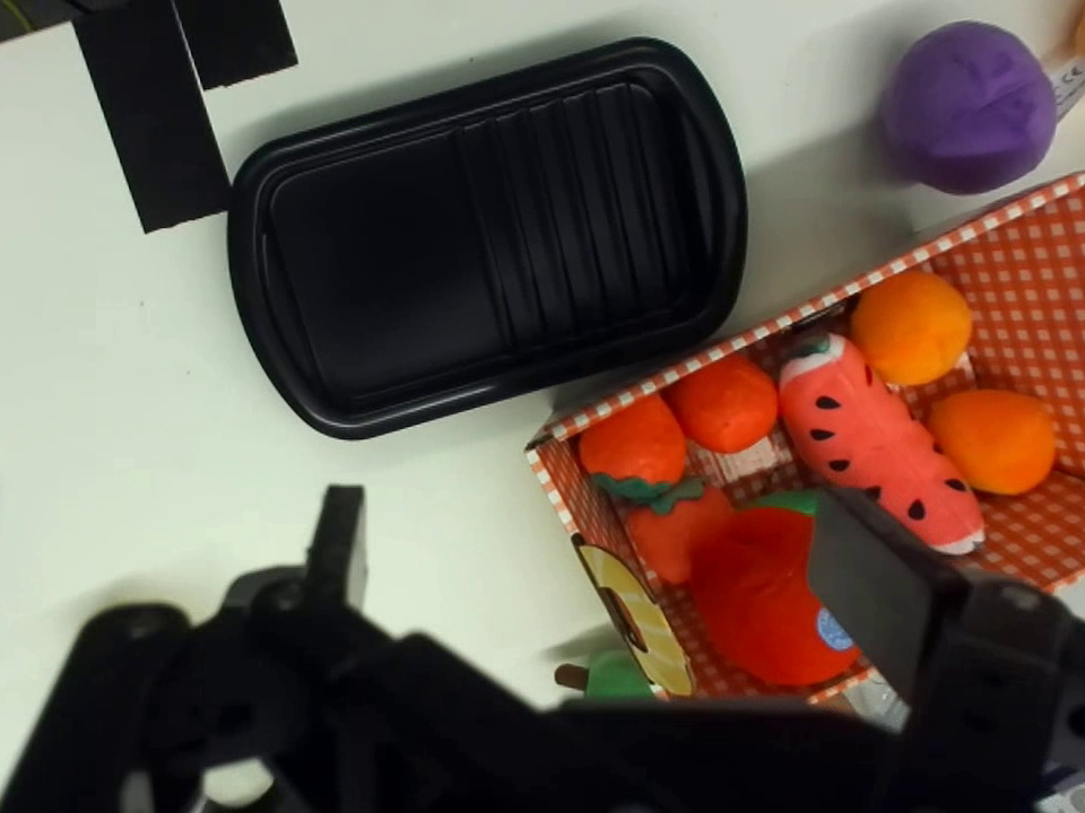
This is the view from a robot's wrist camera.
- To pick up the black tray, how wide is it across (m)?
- 0.155 meters.
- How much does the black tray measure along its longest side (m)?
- 0.260 meters.
